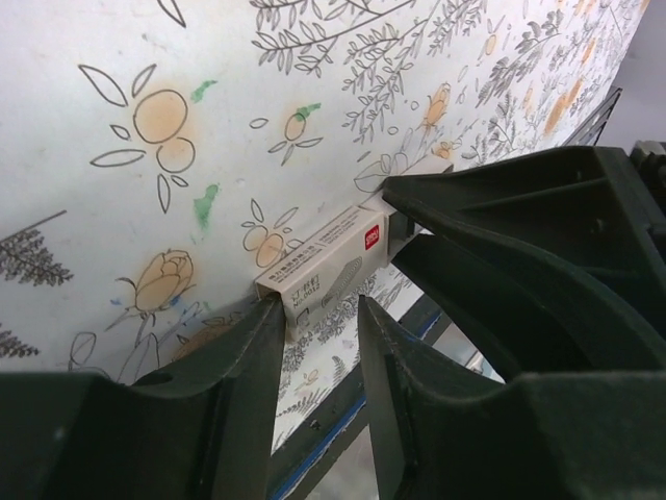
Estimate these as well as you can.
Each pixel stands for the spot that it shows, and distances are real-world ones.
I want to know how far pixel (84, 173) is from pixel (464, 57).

16.5cm

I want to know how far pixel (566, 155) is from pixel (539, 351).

7.2cm

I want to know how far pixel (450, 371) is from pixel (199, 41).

8.6cm

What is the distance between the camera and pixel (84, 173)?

8.2cm

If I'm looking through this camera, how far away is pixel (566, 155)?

14.9cm

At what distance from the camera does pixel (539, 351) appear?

14.5cm

